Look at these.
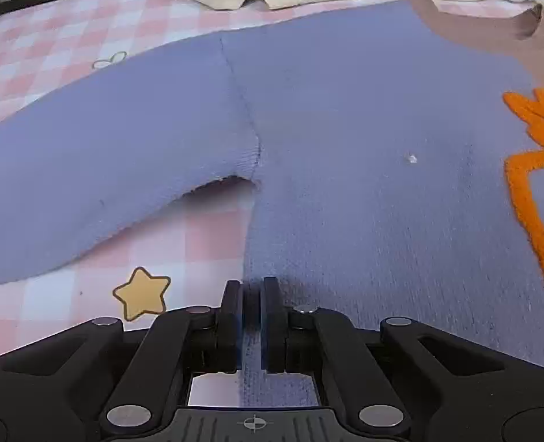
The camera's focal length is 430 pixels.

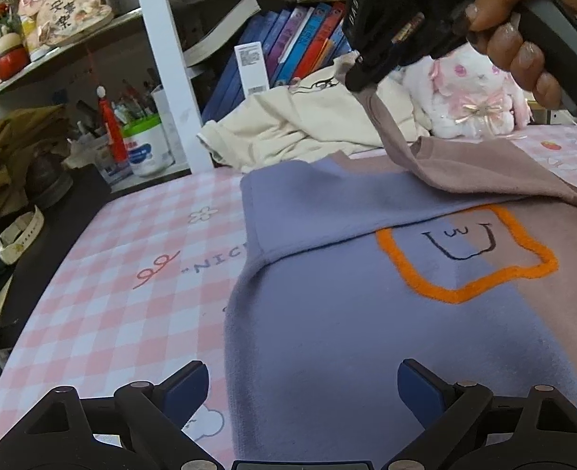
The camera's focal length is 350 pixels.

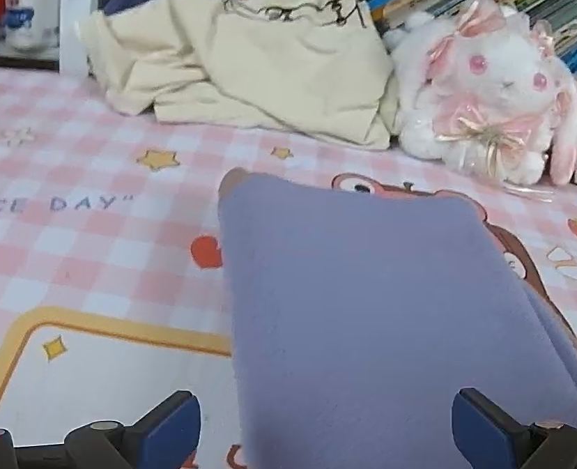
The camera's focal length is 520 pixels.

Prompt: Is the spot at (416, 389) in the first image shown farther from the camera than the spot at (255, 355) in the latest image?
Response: Nope.

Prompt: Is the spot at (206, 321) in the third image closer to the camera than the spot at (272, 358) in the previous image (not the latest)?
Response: Nope.

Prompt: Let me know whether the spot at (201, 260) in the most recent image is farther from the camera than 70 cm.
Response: Nope.

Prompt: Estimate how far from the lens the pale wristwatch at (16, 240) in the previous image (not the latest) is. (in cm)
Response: 38.9

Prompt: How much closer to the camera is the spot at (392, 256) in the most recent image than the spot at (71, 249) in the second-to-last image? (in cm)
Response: 17.4

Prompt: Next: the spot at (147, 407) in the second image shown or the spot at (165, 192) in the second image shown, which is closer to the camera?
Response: spot at (147, 407) in the second image shown

